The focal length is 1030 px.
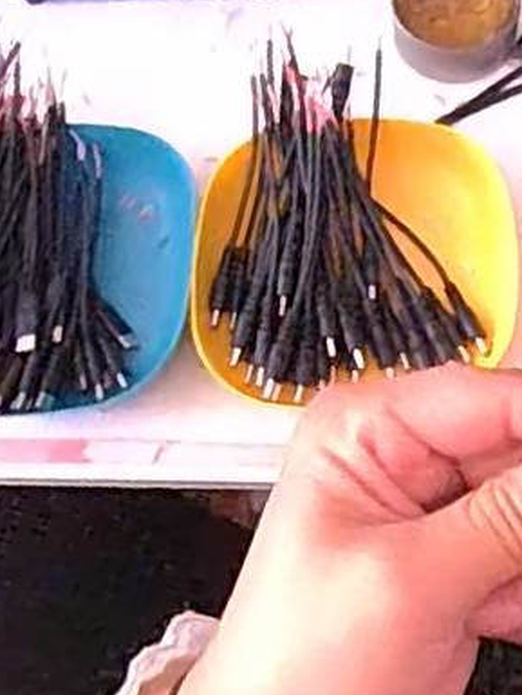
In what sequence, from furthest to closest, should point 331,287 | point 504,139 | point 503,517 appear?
point 504,139, point 331,287, point 503,517

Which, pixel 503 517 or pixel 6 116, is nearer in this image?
pixel 503 517

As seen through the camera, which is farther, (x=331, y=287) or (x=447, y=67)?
(x=447, y=67)

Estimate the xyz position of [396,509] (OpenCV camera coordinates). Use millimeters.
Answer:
(32, 38, 243)

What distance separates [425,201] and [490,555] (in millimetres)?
262

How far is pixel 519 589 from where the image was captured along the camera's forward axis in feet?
0.78

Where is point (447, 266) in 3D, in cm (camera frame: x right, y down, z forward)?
(8.3, -3.6, 45.3)

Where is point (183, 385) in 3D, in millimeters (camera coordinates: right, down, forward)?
(-34, 16, 474)

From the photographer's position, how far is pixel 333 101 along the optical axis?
1.509ft

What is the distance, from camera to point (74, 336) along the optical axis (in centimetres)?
45.8

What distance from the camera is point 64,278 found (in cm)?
46.8

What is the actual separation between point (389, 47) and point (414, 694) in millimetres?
351

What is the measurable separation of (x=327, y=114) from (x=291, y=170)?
30 millimetres

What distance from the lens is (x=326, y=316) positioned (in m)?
0.44

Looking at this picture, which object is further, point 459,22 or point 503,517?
point 459,22

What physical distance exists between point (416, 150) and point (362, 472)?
0.26 metres

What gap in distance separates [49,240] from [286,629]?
10.91 inches

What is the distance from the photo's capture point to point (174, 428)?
47.0 cm

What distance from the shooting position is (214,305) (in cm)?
45.4

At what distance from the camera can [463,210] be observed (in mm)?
457

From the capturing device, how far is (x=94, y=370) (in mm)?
455

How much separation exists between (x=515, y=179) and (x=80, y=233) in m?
0.21

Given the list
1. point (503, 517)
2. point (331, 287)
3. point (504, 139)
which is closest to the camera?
point (503, 517)
